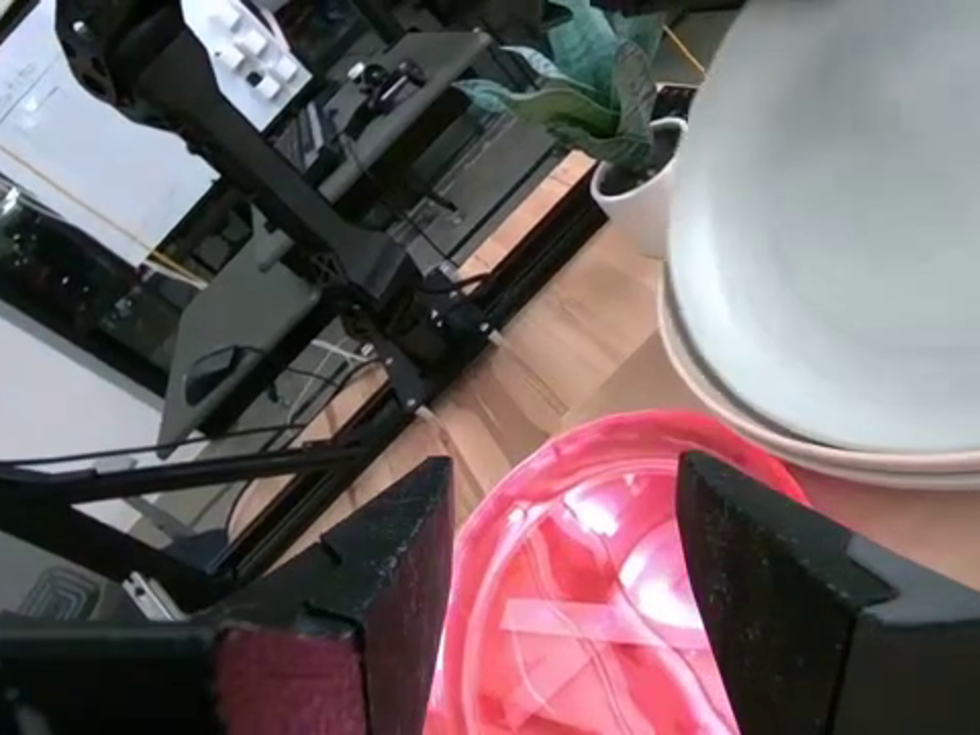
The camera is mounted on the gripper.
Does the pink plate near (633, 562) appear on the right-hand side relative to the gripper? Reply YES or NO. YES
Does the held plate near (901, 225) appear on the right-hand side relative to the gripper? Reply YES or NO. YES
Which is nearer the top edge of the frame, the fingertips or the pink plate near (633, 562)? The fingertips are closer to the top edge than the pink plate near (633, 562).
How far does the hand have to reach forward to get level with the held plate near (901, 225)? Still 0.157 m.
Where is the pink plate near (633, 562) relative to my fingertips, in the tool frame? It's 0.037 m to the right, 0.094 m down and 0.104 m forward.
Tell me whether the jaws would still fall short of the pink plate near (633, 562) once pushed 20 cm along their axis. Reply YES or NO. NO
